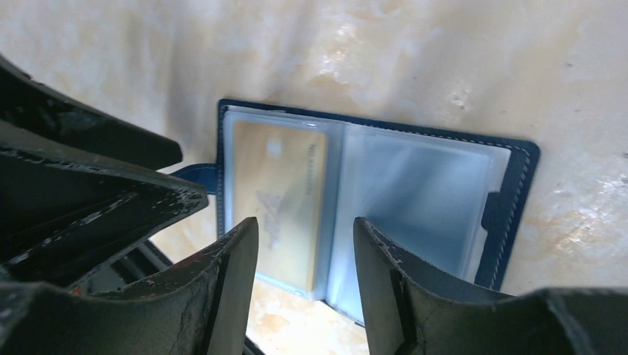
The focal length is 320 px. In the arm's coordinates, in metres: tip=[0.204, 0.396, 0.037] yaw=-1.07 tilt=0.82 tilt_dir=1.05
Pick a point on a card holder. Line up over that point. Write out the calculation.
Card holder: pixel (315, 169)
Going straight down, the gripper lands at: (318, 216)
Offset right in the picture: about -0.001 m
Offset up in the picture: about 0.023 m
Picture right, in the arm's axes = (cos(yaw), sin(yaw)) = (cos(-1.07), sin(-1.07)) = (0.480, -0.877)
Picture up, in the arm's axes = (-sin(yaw), cos(yaw)) = (0.877, 0.480)
Move = offset right * picture right + offset up * picture up = -0.001 * (0.480, -0.877) + 0.023 * (0.877, 0.480) = (0.020, 0.012) m
Target = tip + move = (0.204, 0.396) + (0.020, 0.012) = (0.224, 0.408) m
Length of the move = sqrt(0.020^2 + 0.012^2) = 0.023 m
Lined up already (within 0.02 m)? 0.023 >= 0.02, so no
